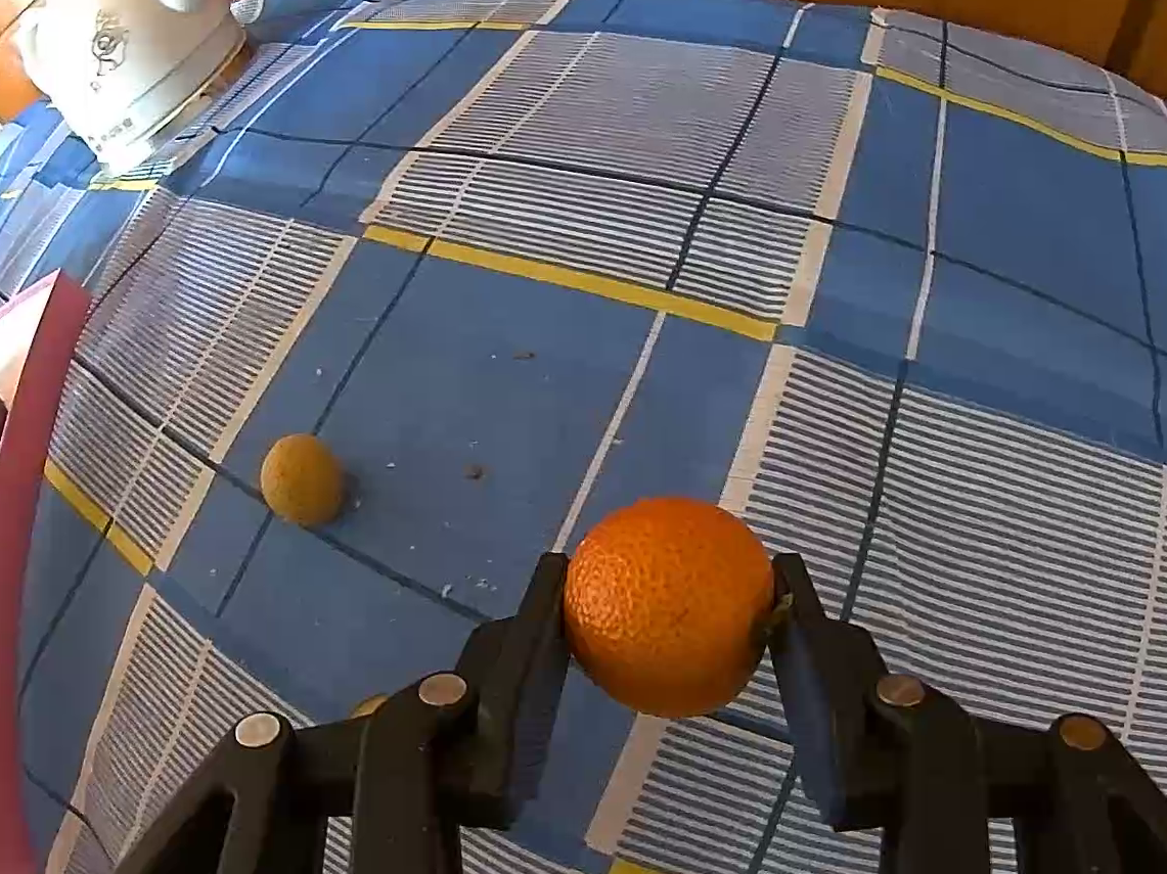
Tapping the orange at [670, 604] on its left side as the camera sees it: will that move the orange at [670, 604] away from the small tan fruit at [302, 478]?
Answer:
yes
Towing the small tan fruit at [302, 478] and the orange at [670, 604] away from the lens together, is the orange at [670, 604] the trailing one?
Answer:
yes
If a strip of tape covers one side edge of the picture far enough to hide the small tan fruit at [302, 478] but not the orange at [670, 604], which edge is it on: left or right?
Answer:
left
